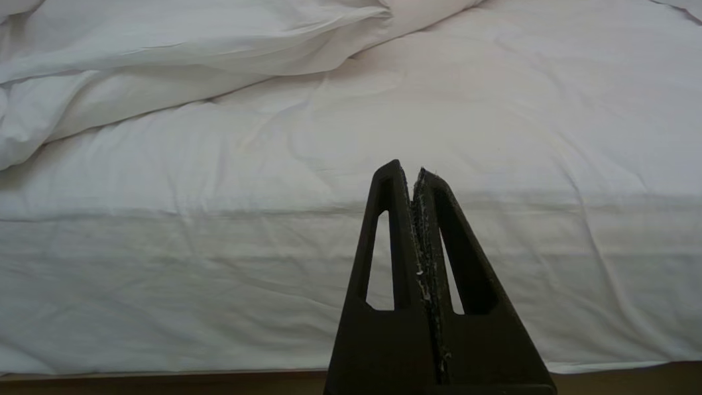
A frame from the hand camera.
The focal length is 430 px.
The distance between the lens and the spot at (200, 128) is 18 inches.
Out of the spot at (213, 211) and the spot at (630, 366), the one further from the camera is the spot at (630, 366).
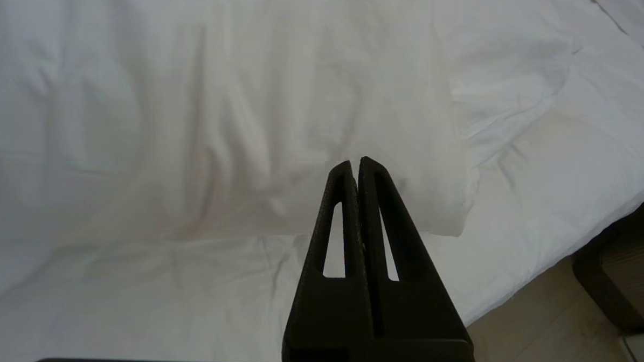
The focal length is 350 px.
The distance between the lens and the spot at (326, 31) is 7 inches.
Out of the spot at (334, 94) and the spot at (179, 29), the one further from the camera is the spot at (334, 94).
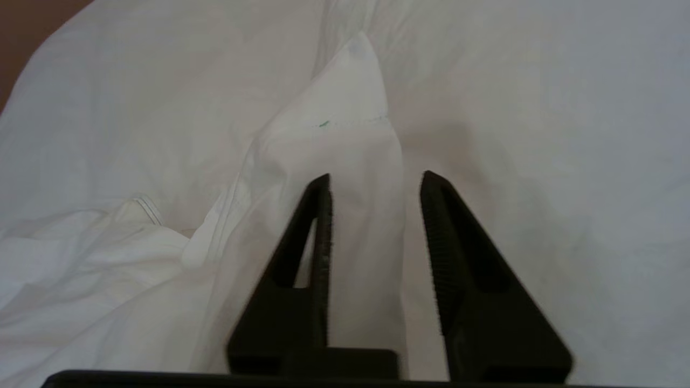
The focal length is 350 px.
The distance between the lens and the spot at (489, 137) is 6 inches.
